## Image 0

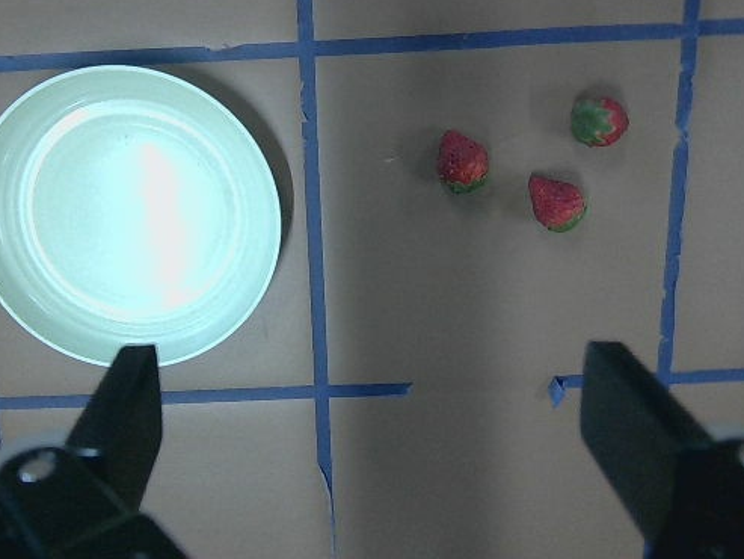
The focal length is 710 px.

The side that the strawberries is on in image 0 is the right.
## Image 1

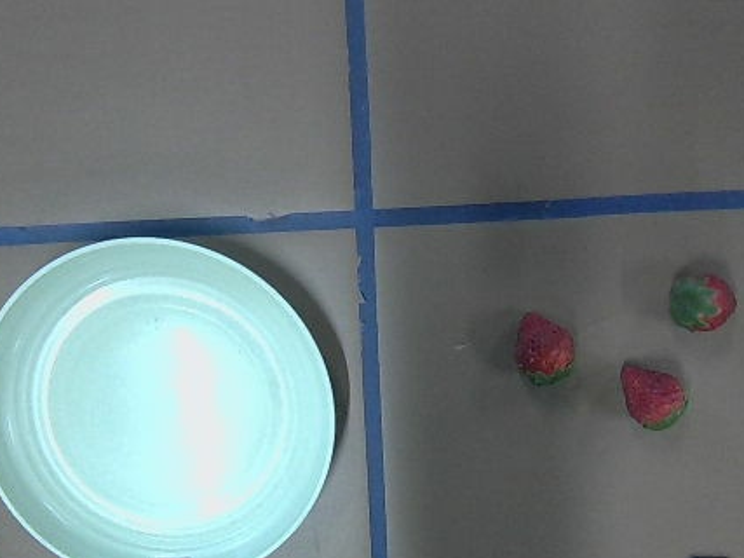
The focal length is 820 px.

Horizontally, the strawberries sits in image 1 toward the right.
